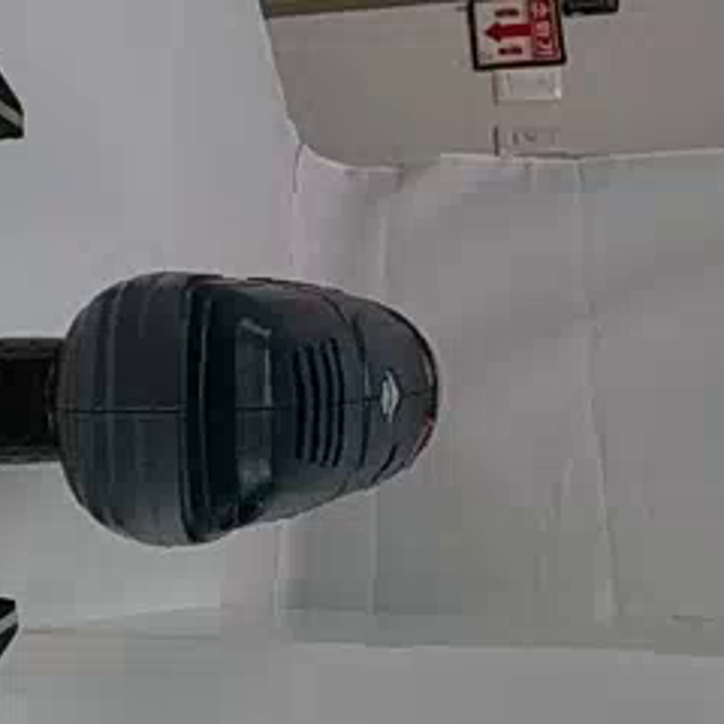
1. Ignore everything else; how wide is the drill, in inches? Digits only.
1.5
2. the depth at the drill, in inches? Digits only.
3.7
